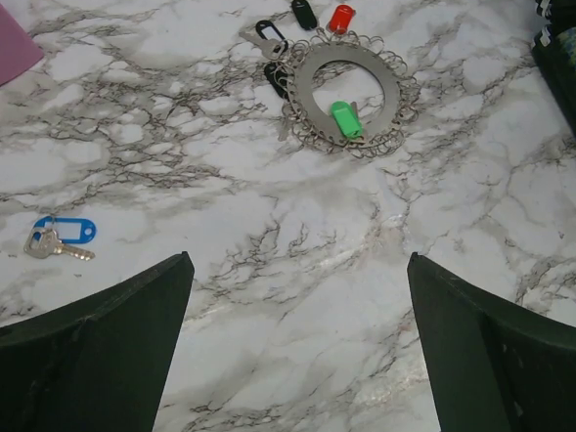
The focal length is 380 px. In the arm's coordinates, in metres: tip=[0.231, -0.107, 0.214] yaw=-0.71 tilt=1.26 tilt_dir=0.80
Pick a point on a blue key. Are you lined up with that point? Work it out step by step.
Blue key: pixel (62, 234)
Going straight down, the gripper lands at: (265, 322)
Error right in the picture ~ -0.178 m
Error up in the picture ~ 0.069 m
Picture right, in the arm's axes = (cos(yaw), sin(yaw)) = (cos(-0.71), sin(-0.71)) = (0.758, -0.652)
Picture up, in the arm's axes = (-sin(yaw), cos(yaw)) = (0.652, 0.758)
Move = error right * picture right + error up * picture up = -0.178 * (0.758, -0.652) + 0.069 * (0.652, 0.758) = (-0.090, 0.168) m
New position = tip + move = (0.231, -0.107) + (-0.090, 0.168) = (0.141, 0.061) m
Length of the move = sqrt((-0.090)**2 + 0.168**2) = 0.191 m
Lined up (within 0.02 m)? 0.191 >= 0.02, so no
